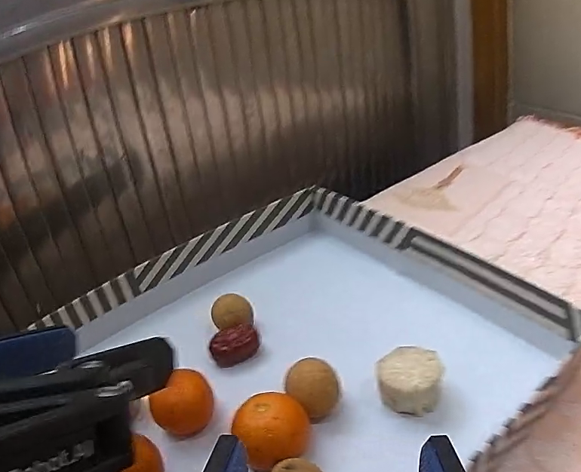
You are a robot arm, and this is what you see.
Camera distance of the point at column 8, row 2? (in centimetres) 27.3
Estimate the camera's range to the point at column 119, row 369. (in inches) 5.2
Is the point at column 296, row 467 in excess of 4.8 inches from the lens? Yes.
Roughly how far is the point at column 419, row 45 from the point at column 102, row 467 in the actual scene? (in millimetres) 662
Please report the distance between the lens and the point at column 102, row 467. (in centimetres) 8.7
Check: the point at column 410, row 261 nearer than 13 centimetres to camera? No.
